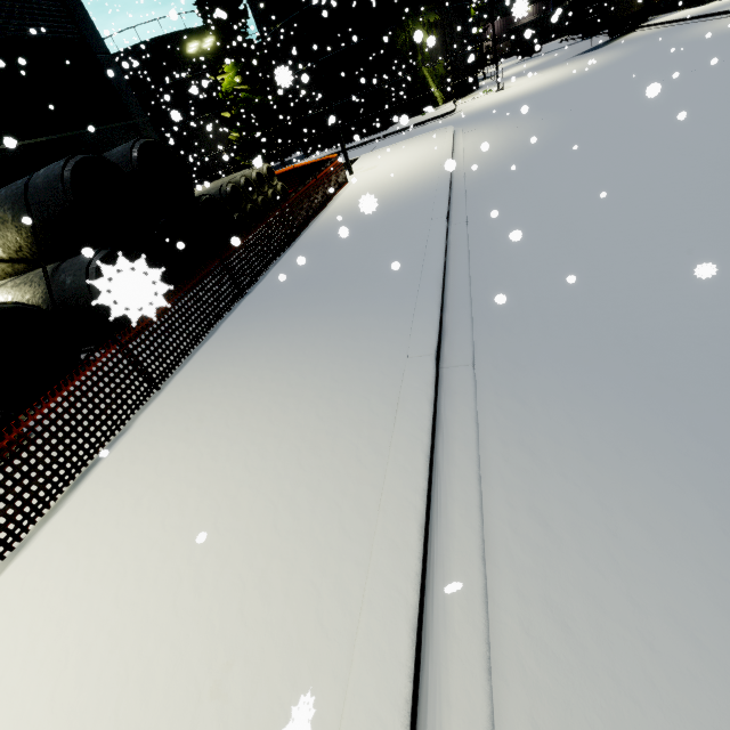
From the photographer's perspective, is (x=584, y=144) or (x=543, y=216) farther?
(x=584, y=144)

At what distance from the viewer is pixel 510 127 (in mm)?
15297

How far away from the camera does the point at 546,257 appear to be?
579cm

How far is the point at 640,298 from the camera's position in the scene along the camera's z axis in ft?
14.2

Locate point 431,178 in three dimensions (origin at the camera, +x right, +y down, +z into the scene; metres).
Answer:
(2.07, -5.78, 11.32)

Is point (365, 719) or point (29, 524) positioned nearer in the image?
point (365, 719)

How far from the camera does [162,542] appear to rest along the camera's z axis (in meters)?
3.35

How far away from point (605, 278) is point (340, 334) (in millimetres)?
3671

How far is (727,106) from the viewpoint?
8.77 meters

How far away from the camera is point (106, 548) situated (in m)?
3.51

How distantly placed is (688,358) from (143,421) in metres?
6.53

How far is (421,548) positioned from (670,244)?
5377mm

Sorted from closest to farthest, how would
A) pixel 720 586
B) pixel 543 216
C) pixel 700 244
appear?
pixel 720 586, pixel 700 244, pixel 543 216

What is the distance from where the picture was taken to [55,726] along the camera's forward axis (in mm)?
2426

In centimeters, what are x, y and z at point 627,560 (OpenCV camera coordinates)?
(172, 128, 239)

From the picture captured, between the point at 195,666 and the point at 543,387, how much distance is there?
369 cm

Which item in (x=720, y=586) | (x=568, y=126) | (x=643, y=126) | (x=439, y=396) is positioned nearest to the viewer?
(x=720, y=586)

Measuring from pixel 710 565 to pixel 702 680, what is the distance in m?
0.65

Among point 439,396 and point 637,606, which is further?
point 439,396

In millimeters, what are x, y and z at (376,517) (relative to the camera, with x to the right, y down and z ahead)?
(94, 1199, 2875)

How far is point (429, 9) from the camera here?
2759cm

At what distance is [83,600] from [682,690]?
4.26 metres

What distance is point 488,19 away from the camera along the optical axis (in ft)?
214
